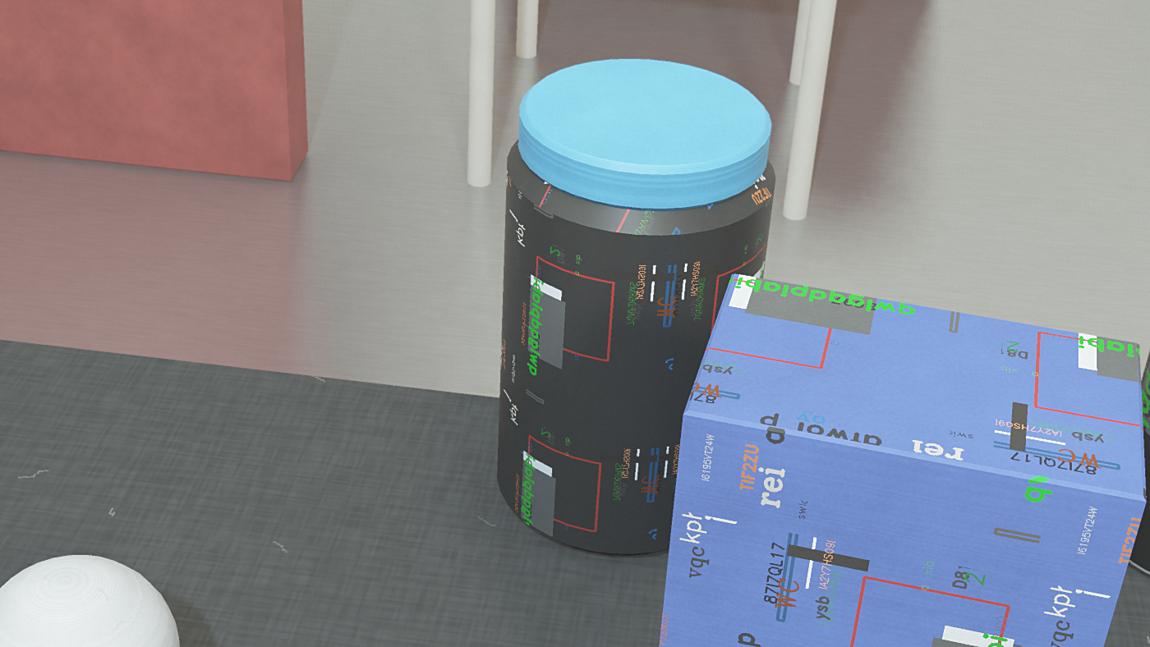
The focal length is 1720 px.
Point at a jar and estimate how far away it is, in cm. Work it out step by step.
Position in the image: (619, 286)
Edge pixels: (593, 552), (655, 60)
Size in pixels = √((655 - 593)² + (552 - 60)²) = 496 px
Actual size ≈ 16.0 cm
Distance = focal length · actual size / size in pixels = 1720 · 16.0 / 496 = 55.5 cm
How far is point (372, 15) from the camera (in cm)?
247.5
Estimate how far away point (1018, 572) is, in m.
0.355
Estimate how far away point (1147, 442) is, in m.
0.552
